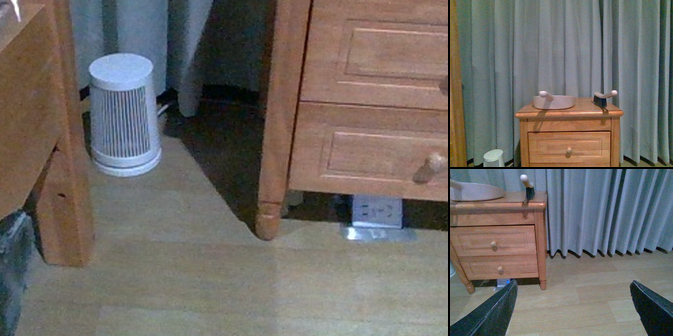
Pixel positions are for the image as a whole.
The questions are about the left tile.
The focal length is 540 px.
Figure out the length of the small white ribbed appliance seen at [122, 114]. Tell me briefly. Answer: Somewhere around 219 mm.
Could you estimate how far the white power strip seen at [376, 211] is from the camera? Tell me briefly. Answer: Estimated at 880 mm.
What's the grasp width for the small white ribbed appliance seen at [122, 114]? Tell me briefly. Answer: Roughly 118 mm.
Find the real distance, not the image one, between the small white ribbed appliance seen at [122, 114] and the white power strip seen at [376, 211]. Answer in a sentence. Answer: It's about 447 mm.
